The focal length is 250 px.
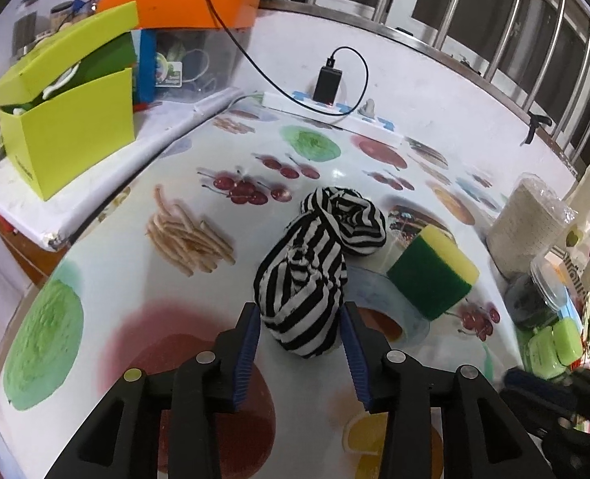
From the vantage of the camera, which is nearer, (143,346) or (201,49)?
(143,346)

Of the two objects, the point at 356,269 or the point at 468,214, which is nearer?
the point at 356,269

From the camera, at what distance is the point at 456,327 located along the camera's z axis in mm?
167

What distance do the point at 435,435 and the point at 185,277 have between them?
190mm

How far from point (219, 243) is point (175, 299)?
51 millimetres

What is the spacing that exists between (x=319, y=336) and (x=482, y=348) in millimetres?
162

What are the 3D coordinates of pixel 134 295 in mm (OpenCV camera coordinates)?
(-92, 32, 121)

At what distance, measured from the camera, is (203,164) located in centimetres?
22.0

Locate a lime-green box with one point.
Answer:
(67,110)

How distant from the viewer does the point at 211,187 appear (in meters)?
0.199

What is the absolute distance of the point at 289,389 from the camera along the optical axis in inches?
4.60

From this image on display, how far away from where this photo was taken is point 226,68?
416 millimetres

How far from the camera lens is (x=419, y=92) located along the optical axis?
1.380 feet

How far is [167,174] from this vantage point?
7.81 inches

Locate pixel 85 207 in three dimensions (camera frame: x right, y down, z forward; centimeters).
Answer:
(-19.4, -3.1, 17.1)

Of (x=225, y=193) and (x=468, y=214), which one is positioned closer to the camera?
(x=225, y=193)

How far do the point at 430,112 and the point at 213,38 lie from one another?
463 mm

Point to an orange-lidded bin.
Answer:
[193, 4]

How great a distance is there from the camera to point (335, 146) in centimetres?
33.3

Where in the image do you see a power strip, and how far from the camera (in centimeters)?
(332, 110), 38.4 centimeters
